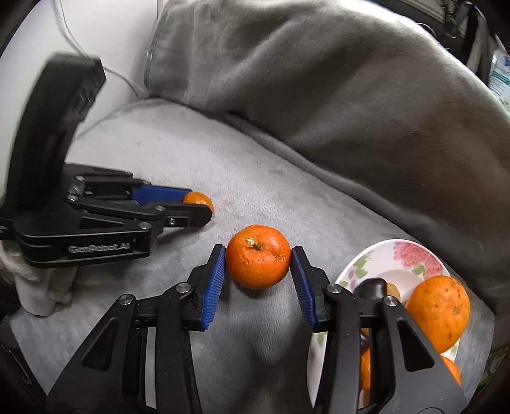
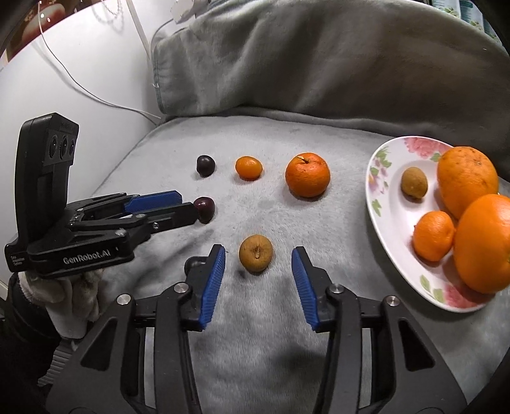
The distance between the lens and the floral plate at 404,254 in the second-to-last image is 13.7 centimetres.
